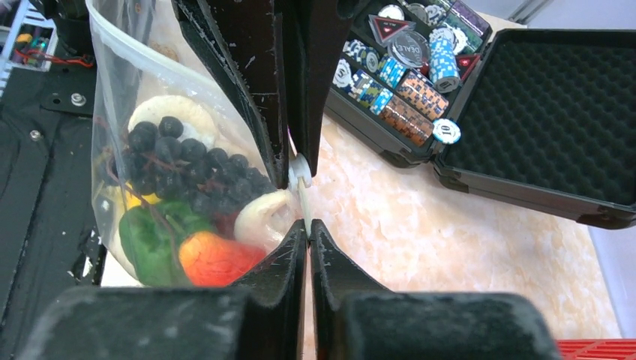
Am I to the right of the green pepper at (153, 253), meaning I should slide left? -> Yep.
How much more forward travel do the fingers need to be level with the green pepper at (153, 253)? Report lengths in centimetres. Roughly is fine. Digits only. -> 3
